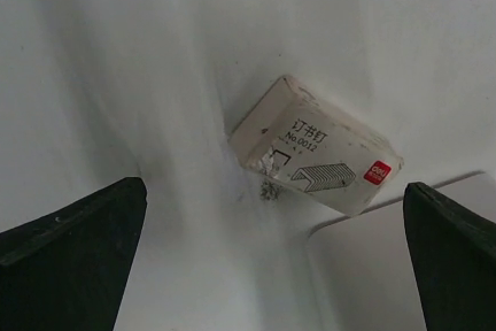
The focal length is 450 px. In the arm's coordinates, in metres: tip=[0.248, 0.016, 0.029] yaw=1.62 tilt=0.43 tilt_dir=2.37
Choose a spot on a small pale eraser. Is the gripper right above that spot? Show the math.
Small pale eraser: pixel (299, 140)
Spot straight below the gripper: (271, 187)
Error right in the picture ≈ 0.009 m
Error up in the picture ≈ 0.017 m
Picture right, in the arm's axes = (cos(yaw), sin(yaw)) = (cos(1.62), sin(1.62)) = (-0.049, 0.999)
Picture up, in the arm's axes = (-sin(yaw), cos(yaw)) = (-0.999, -0.049)
Move = error right × picture right + error up × picture up = 0.009 × (-0.049, 0.999) + 0.017 × (-0.999, -0.049) = (-0.017, 0.008) m
Target = tip + move = (0.248, 0.016) + (-0.017, 0.008) = (0.231, 0.024) m
Length of the move = √((-0.017)² + 0.008²) = 0.019 m
Lined up (within 0.02 m)? 0.019 < 0.02, so yes
